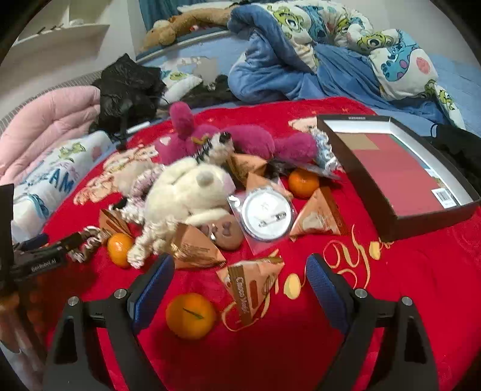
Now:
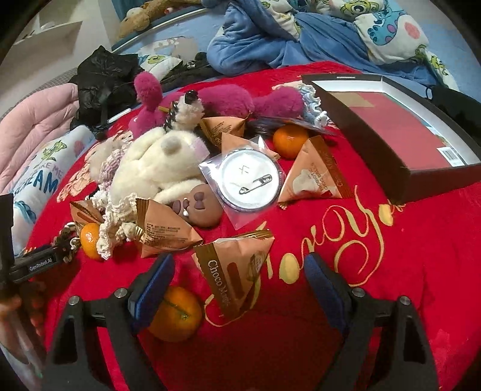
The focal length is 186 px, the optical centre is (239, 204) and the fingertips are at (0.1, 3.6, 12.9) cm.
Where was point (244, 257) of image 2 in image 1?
[262, 276]
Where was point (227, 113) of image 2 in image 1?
[251, 152]
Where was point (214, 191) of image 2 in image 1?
[238, 221]
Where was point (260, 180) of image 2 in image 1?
[276, 216]
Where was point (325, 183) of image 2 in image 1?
[328, 223]
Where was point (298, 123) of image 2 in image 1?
[311, 170]
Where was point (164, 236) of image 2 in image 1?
[196, 254]
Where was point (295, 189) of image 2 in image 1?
[304, 226]
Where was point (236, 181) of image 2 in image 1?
[257, 215]
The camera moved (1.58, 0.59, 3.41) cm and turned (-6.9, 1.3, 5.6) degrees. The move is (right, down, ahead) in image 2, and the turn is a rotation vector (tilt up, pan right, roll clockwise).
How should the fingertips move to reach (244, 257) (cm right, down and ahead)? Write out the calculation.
Match in image 1: (262, 276)
Lens distortion: too large to triangulate
Depth ≈ 9.8 cm
Right of the camera = (x − centre x) × depth ÷ focal length = (244 − 239) × 9.8 ÷ 186 = 0.3 cm
Down from the camera = (y − centre y) × depth ÷ focal length = (257 − 204) × 9.8 ÷ 186 = 2.8 cm
From the fingertips = (right, down, depth) − fingertips = (0.3, 2.8, 9.8) − (0.1, 3.6, 12.9) = (0.2, -0.8, -3.1) cm
Between the fingers? maybe
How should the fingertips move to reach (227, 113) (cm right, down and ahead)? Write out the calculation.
Match in image 1: (251, 152)
Lens distortion: too large to triangulate
Depth ≈ 18.1 cm
Right of the camera ≈ -1.3 cm
Down from the camera ≈ -9.7 cm
From the fingertips = (right, down, depth) − fingertips = (-1.3, -9.7, 18.1) − (0.1, 3.6, 12.9) = (-1.4, -13.3, 5.2) cm
Between the fingers? no
